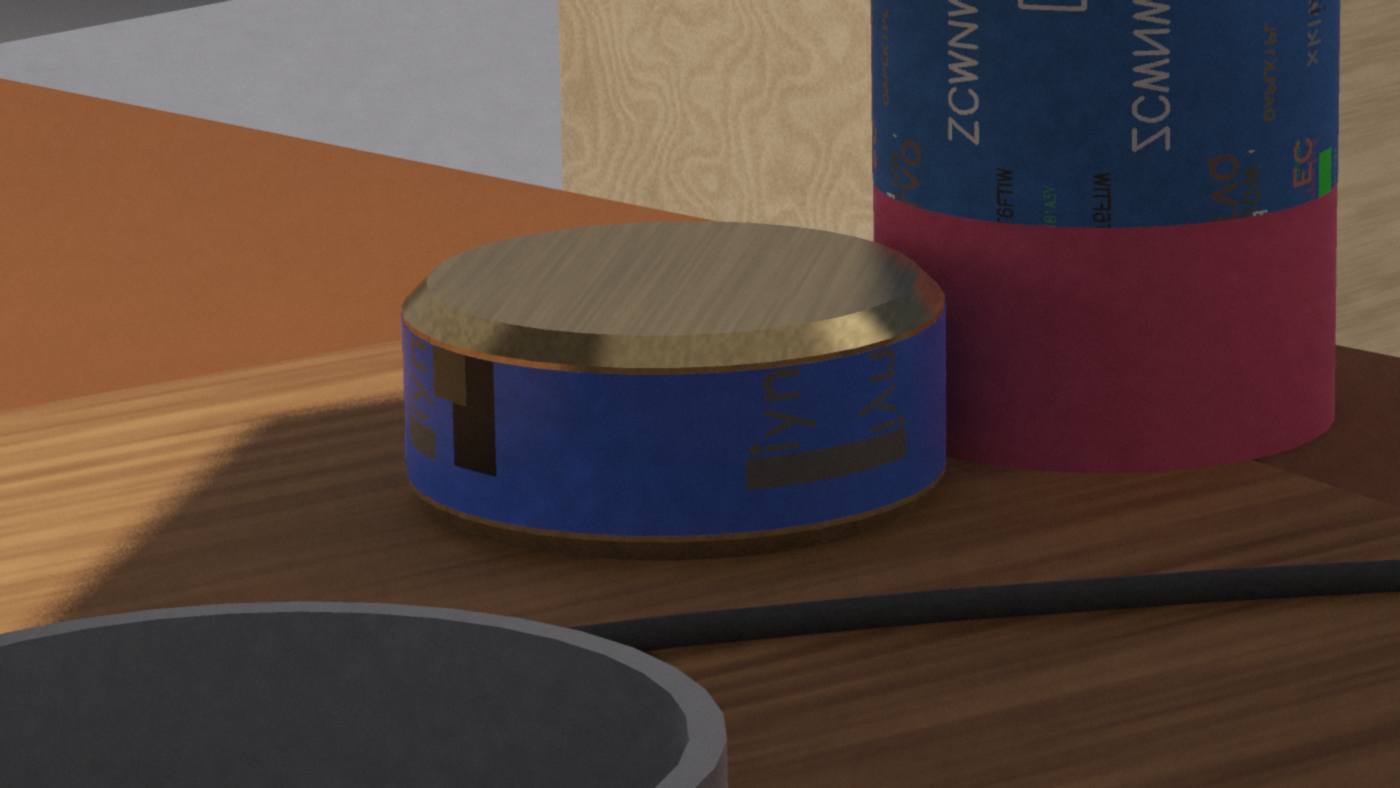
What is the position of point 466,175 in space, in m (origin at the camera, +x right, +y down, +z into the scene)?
(-0.047, -0.044, 1.081)

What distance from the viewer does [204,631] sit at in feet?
1.507

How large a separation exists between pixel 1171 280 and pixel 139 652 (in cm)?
41.0

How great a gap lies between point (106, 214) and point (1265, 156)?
11.36 inches

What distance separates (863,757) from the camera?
720 mm

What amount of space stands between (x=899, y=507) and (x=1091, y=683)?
82 millimetres

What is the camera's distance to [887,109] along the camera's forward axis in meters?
0.866

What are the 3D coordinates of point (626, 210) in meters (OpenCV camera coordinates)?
(-0.014, -0.036, 1.047)

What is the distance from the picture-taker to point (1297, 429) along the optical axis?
0.867 metres

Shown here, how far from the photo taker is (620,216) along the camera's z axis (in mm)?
1042

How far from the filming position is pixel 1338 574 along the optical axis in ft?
2.576

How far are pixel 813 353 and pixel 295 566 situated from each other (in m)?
0.085

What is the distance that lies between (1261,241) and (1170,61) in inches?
1.37

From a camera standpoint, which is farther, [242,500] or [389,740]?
[242,500]

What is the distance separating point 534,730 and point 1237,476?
1.344 ft

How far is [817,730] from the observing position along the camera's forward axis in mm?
731

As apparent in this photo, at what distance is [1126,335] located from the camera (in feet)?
2.785

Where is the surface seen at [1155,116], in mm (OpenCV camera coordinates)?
(71, -43, 840)

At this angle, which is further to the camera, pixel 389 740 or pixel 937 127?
pixel 937 127

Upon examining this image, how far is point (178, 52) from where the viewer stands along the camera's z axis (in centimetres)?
623.1
